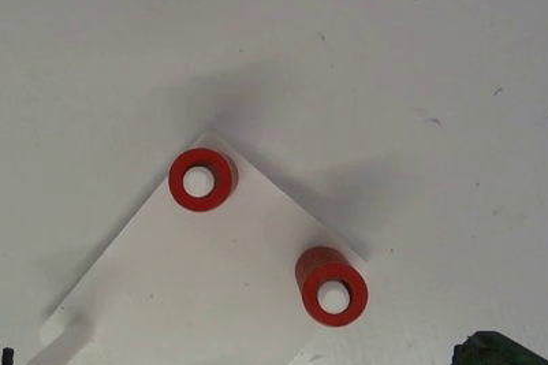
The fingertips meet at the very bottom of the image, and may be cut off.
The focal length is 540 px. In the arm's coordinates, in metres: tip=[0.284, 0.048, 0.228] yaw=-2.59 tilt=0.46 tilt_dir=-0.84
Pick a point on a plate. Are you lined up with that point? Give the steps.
Plate: at (192, 294)
Where the gripper would land: (254, 232)
Error right in the picture ~ -0.036 m
Error up in the picture ~ -0.037 m
Picture right, in the arm's axes = (cos(yaw), sin(yaw)) = (cos(-2.59), sin(-2.59)) = (-0.852, -0.524)
Picture up, in the arm's axes = (-sin(yaw), cos(yaw)) = (0.524, -0.852)
Move = error right * picture right + error up * picture up = -0.036 * (-0.852, -0.524) + (-0.037) * (0.524, -0.852) = (0.011, 0.050) m
Goal = tip + move = (0.284, 0.048) + (0.011, 0.050) = (0.295, 0.098) m
Distance to move = sqrt(0.011**2 + 0.050**2) = 0.051 m
Lined up (within 0.02 m)? 0.051 >= 0.02, so no
